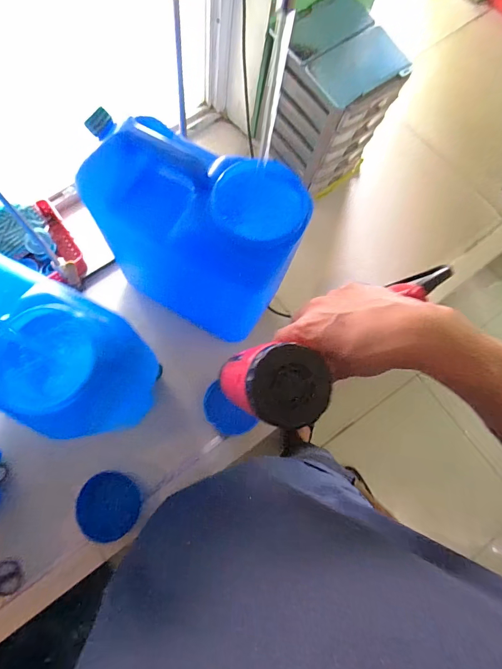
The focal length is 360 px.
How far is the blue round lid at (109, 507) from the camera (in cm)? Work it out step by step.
Opposite edges: (108, 471), (108, 543)
True span: about 14.1 cm
Apparent span = 543 - 471 = 72 px
Distance = focal length * true span / apparent span = 360 * 14.1 / 72 = 70.5 cm
